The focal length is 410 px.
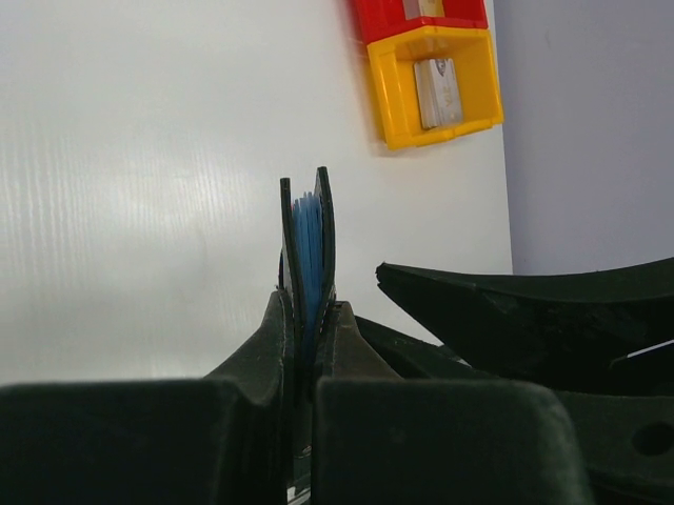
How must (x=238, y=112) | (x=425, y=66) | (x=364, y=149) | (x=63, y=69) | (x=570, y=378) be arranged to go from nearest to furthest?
(x=570, y=378)
(x=63, y=69)
(x=238, y=112)
(x=364, y=149)
(x=425, y=66)

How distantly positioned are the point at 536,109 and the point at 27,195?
711mm

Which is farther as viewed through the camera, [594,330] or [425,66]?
[425,66]

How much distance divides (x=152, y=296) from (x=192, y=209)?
0.080 meters

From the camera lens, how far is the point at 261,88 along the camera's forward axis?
1.320 feet

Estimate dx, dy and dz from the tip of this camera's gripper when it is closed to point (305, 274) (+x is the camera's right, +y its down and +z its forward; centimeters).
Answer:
(-0.4, -1.4, -2.5)

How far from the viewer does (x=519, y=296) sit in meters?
0.137

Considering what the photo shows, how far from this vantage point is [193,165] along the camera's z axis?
35.7cm

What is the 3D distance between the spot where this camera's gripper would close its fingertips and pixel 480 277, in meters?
0.060

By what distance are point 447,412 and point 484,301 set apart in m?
0.124

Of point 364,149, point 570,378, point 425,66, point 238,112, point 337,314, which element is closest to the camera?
point 337,314

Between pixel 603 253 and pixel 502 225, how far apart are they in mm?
156

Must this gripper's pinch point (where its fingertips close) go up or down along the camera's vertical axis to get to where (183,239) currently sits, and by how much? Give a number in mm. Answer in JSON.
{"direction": "up", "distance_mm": 34}

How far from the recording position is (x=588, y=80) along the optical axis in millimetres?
627

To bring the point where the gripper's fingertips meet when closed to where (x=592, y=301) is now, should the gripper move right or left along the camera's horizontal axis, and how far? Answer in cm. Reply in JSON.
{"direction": "right", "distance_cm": 8.2}

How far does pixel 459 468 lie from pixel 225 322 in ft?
1.204

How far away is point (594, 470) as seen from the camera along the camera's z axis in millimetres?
77

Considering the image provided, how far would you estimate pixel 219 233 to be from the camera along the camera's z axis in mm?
372

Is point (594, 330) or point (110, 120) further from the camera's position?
point (110, 120)

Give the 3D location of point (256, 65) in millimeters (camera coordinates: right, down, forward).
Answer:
(-81, -187, 398)

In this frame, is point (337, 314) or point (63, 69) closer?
point (337, 314)

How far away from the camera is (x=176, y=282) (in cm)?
34.7

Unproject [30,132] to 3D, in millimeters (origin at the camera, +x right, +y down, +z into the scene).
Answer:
(-215, -87, 283)

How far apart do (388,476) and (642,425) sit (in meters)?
0.078

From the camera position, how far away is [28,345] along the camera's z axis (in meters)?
0.281

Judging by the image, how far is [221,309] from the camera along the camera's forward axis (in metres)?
0.373

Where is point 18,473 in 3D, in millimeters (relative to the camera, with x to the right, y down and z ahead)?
(-23, 15, 29)
